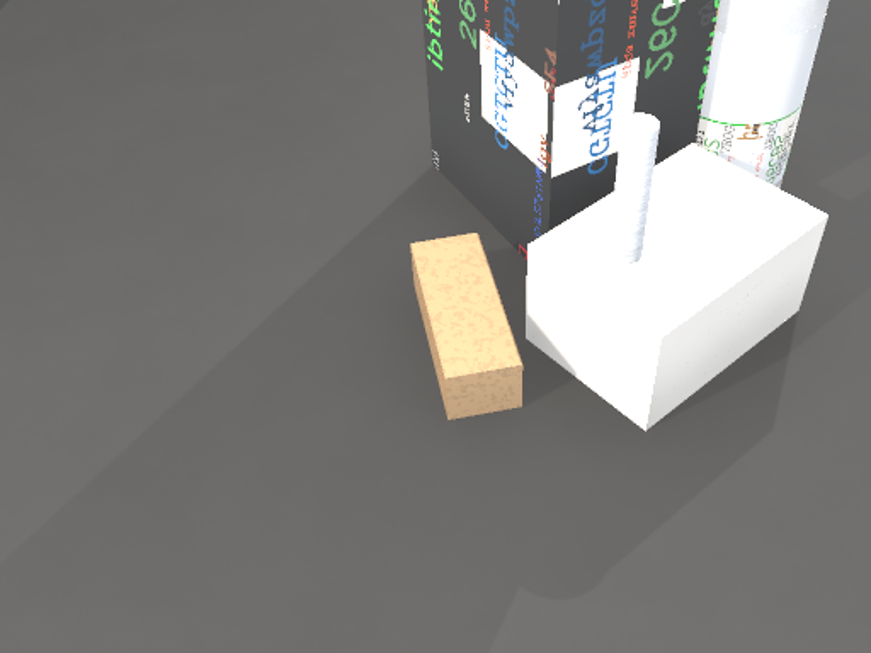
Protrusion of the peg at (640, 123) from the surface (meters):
0.06 m
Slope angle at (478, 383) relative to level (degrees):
90°
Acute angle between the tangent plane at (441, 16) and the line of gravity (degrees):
0°
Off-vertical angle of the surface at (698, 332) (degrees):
0°
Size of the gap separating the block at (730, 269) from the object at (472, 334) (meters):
0.01 m
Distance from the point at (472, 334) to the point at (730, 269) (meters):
0.10 m
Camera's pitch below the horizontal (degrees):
46°
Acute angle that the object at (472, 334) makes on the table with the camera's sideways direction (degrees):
79°
